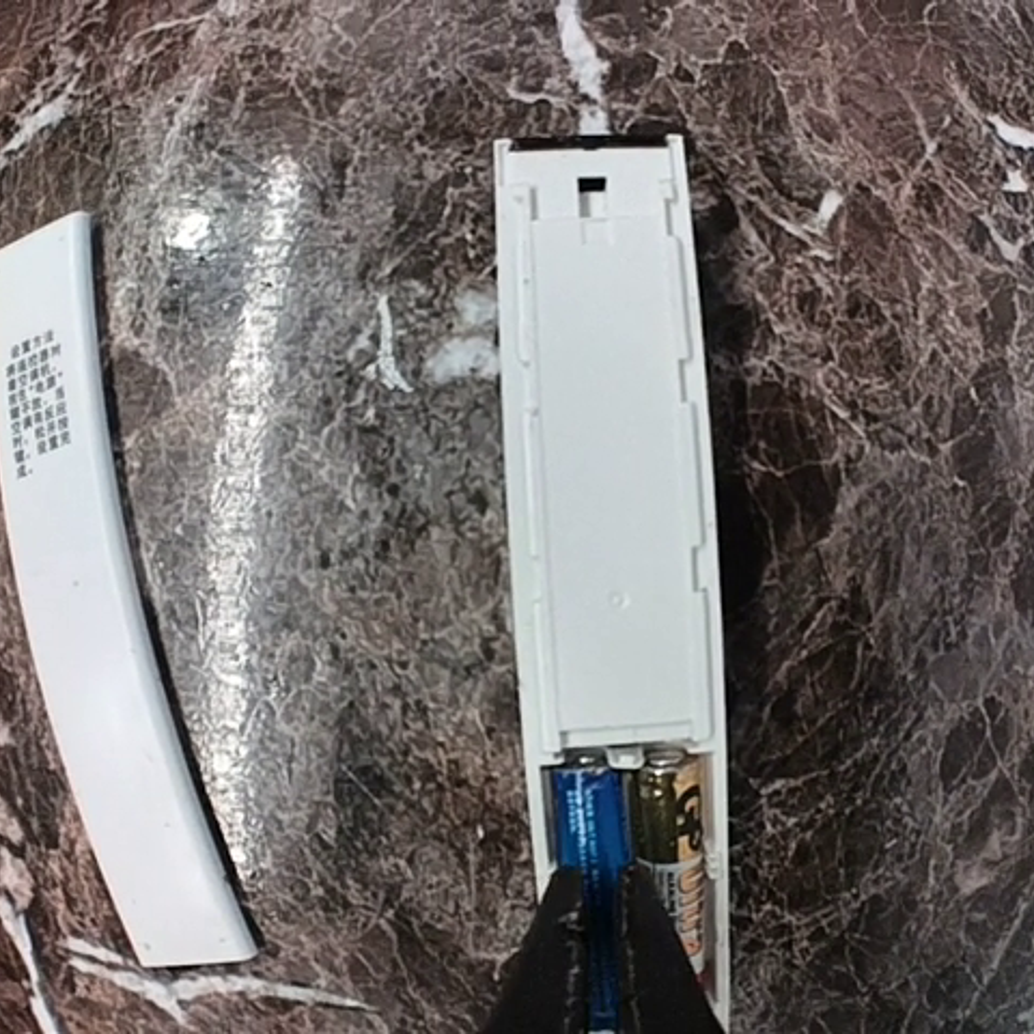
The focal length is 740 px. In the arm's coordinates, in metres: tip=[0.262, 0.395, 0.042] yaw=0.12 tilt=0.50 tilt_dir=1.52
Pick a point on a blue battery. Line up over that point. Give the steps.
Blue battery: at (587, 795)
Where the gripper would land: (586, 824)
Gap right in the image ≈ -0.001 m
Gap up in the image ≈ 0.013 m
Image right, in the arm's axes = (cos(yaw), sin(yaw)) = (cos(0.12), sin(0.12)) = (0.993, 0.120)
Image up, in the arm's axes = (-sin(yaw), cos(yaw)) = (-0.120, 0.993)
Move = gap right × image right + gap up × image up = -0.001 × (0.993, 0.120) + 0.013 × (-0.120, 0.993) = (-0.003, 0.013) m
Target = tip + move = (0.262, 0.395) + (-0.003, 0.013) = (0.259, 0.408) m
Distance to move = √((-0.003)² + 0.013²) = 0.013 m
Lined up before moving (within 0.02 m)? 0.013 < 0.02, so yes
